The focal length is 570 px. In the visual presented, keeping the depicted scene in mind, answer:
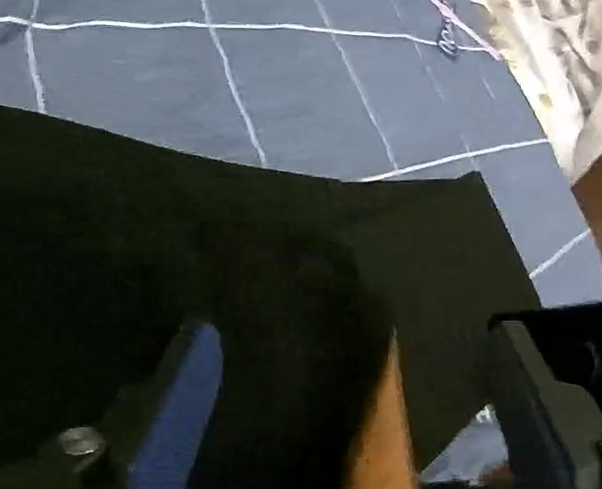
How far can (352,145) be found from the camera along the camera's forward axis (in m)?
0.388

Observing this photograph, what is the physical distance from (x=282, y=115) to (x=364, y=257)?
0.342 feet

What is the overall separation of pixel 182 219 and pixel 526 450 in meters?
0.195

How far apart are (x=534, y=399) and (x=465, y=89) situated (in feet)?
1.661

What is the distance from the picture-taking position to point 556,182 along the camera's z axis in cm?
63.0

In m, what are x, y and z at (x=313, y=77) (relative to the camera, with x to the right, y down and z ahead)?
(0.008, -0.117, 0.388)

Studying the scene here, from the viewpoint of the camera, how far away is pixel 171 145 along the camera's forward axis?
0.943 ft

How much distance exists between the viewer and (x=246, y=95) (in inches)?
13.23

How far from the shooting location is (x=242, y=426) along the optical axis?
9.21 inches

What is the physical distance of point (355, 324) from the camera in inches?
11.93

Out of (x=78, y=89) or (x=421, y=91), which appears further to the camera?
(x=421, y=91)

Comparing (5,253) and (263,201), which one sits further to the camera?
(263,201)

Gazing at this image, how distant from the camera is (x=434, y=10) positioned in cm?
57.7

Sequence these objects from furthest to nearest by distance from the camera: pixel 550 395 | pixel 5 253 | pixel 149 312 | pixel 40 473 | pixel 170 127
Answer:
pixel 170 127 > pixel 149 312 > pixel 5 253 > pixel 550 395 > pixel 40 473

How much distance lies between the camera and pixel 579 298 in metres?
0.551

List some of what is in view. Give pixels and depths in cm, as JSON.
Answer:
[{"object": "bedsheet", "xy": [72, 0], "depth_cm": 27.0}, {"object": "black pants", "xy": [90, 258], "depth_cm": 21.9}]

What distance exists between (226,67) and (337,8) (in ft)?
0.526

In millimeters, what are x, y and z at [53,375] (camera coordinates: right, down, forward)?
(-92, 50, 193)
